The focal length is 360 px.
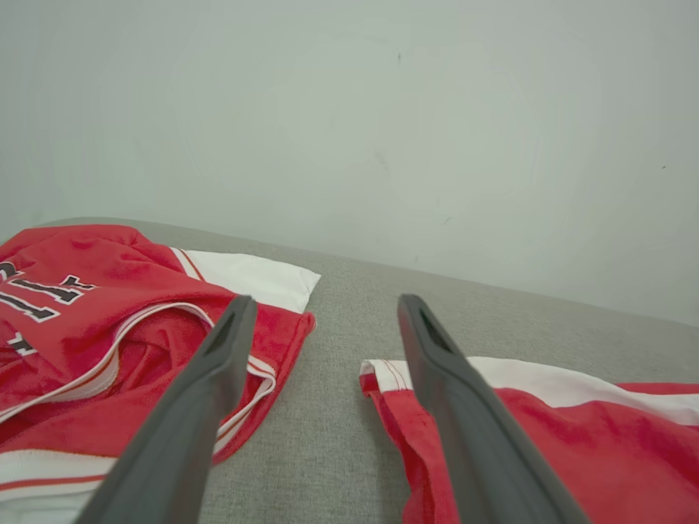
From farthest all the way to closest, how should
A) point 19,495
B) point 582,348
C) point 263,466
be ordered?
1. point 582,348
2. point 263,466
3. point 19,495

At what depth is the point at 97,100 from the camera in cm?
52.3

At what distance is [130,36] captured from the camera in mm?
488

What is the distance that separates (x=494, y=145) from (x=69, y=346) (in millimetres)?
660

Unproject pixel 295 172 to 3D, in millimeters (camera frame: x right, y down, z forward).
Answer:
(-94, -153, 616)

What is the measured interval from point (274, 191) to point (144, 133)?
0.232 m

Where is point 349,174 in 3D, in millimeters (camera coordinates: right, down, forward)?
(1, -152, 630)

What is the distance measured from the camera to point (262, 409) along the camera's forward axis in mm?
193

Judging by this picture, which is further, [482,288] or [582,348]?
[482,288]

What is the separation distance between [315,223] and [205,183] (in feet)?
0.681

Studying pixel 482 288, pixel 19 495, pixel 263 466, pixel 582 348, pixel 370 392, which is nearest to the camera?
pixel 19 495

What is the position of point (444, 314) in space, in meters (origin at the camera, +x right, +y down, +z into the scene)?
(0.090, 0.051, 0.353)

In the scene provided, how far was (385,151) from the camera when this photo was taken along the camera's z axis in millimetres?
619

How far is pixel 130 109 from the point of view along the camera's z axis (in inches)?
21.11

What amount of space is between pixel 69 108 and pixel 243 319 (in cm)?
65.5

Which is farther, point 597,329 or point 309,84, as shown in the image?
point 309,84

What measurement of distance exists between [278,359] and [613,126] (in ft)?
2.379

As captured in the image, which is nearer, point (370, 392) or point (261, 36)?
point (370, 392)

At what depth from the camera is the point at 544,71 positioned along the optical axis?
1.936 ft

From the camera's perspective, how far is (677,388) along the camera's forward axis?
10.84 inches

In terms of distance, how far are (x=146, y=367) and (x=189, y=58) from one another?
0.515 meters

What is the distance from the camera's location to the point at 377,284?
380mm

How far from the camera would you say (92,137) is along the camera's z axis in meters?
0.547
